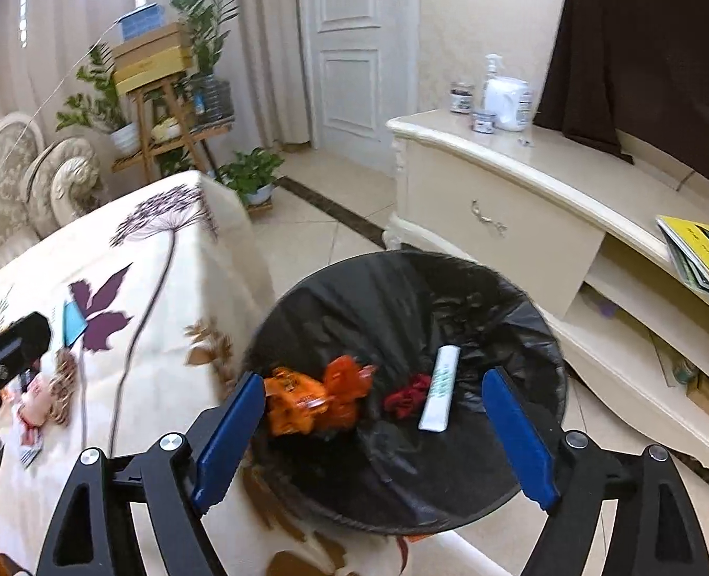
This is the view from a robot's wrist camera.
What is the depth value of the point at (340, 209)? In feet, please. 4.9 feet
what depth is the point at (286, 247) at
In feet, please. 4.3 feet
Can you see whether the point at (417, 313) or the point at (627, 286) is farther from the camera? the point at (627, 286)
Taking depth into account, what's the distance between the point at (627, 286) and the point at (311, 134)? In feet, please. 6.7 feet
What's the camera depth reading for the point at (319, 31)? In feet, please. 4.8 feet
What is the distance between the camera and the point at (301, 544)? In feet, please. 0.4 feet
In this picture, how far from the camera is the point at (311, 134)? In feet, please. 6.7 feet
